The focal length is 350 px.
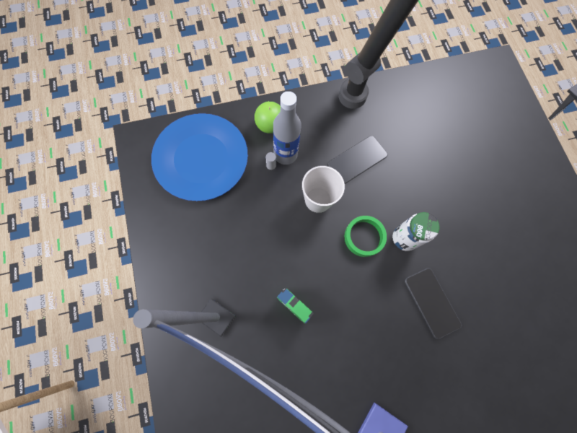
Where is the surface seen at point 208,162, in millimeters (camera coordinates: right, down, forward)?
(-198, -132, 856)

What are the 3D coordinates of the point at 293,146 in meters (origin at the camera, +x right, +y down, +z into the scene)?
(0.012, -0.157, 0.784)

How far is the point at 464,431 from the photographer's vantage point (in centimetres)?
71.3

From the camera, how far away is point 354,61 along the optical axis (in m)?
0.780

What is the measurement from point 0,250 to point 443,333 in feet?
6.101

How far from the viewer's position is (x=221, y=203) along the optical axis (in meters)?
0.832

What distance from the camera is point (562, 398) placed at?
2.414 ft

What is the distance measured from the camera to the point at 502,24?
6.689ft

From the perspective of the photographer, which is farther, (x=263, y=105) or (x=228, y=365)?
(x=263, y=105)

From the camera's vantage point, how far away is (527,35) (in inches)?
79.62

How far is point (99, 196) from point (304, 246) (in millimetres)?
1295

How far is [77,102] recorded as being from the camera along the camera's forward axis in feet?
5.948

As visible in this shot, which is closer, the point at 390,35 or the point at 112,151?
the point at 390,35

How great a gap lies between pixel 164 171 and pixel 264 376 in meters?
0.561

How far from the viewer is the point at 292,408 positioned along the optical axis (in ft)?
1.291

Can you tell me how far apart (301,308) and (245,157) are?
38.3 cm

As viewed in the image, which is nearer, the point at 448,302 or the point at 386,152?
the point at 448,302

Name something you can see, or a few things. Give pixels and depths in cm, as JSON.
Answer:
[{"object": "box", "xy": [295, 305], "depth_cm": 70.6}, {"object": "cup", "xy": [322, 188], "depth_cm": 84.5}, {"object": "phone", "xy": [358, 159], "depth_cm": 86.6}]
